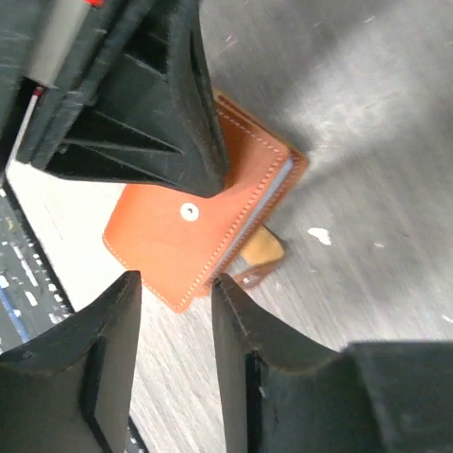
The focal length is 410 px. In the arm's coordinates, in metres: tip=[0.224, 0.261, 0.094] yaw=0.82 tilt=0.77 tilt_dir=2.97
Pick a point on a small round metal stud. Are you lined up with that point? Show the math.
Small round metal stud: pixel (190, 211)
Spot straight below the gripper: (226, 245)
Error right in the image: about -0.020 m
Error up in the image: about 0.014 m
Image right, in the arm's axes = (cos(yaw), sin(yaw)) = (cos(0.82), sin(0.82)) = (0.682, 0.731)
Image up, in the arm's axes = (-sin(yaw), cos(yaw)) = (-0.731, 0.682)
Move = error right * image right + error up * image up = -0.020 * (0.682, 0.731) + 0.014 * (-0.731, 0.682) = (-0.024, -0.005) m
Goal = tip + move = (0.224, 0.261) + (-0.024, -0.005) = (0.200, 0.256) m
Length of the move = sqrt((-0.024)^2 + (-0.005)^2) = 0.025 m
Lined up (within 0.02 m)? 0.025 >= 0.02, so no
